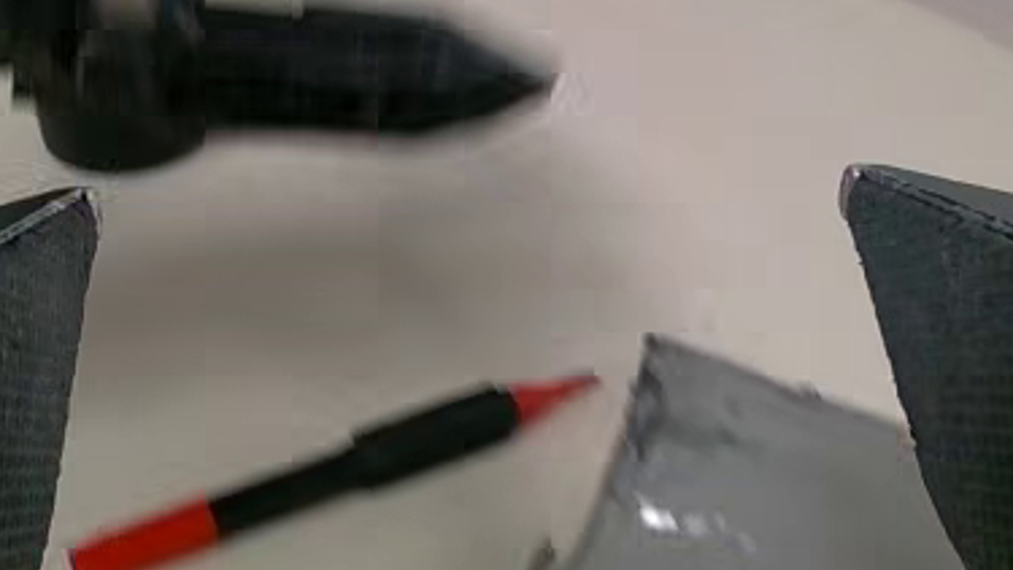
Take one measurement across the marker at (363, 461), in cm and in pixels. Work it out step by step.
Physical size ≈ 13.6 cm
Edges: (68, 568), (594, 378)
Size in the image = √((594 − 68)² + (568 − 378)²) = 559 px
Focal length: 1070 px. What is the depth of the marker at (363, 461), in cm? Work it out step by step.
Depth = focal length × physical size ÷ size in the image = 1070 × 13.6 ÷ 559 = 26.0 cm
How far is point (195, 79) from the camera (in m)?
0.201
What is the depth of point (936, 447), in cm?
8.5
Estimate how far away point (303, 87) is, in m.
0.204
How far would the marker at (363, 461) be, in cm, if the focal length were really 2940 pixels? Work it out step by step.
Depth = focal length × physical size ÷ size in the image = 2940 × 13.6 ÷ 559 = 71.5 cm
